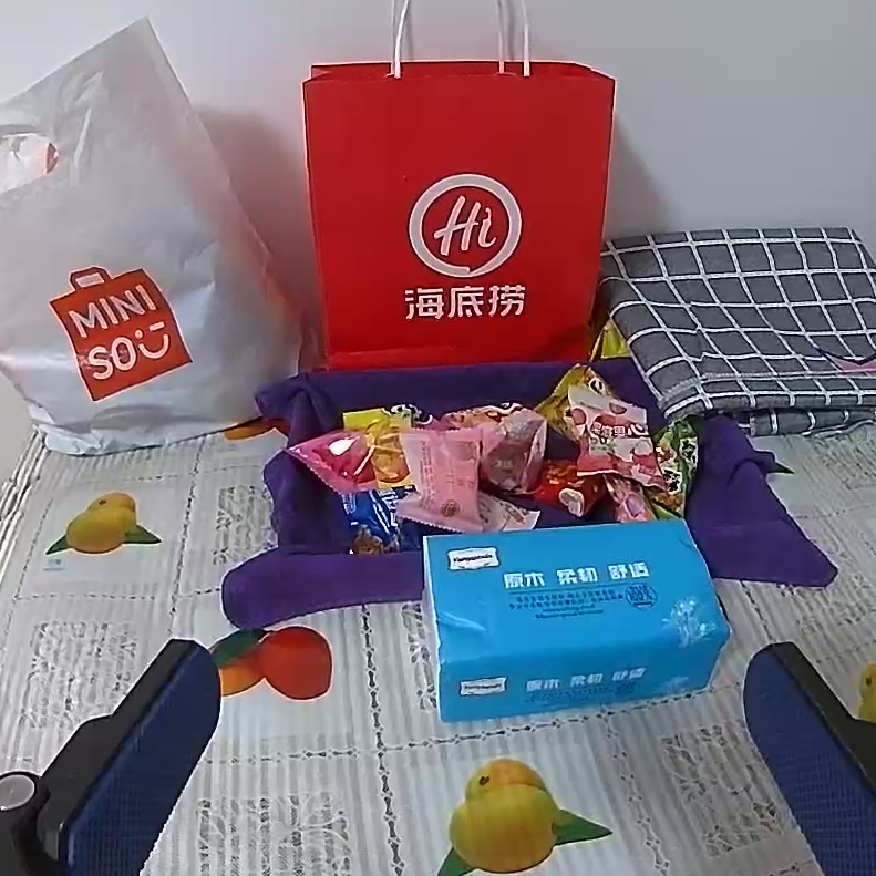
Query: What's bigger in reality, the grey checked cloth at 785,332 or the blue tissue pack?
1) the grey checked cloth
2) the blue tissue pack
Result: 1
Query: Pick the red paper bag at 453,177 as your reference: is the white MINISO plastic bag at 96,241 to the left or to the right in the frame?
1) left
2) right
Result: 1
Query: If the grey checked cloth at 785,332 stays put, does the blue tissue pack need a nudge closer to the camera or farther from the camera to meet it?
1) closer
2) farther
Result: 2
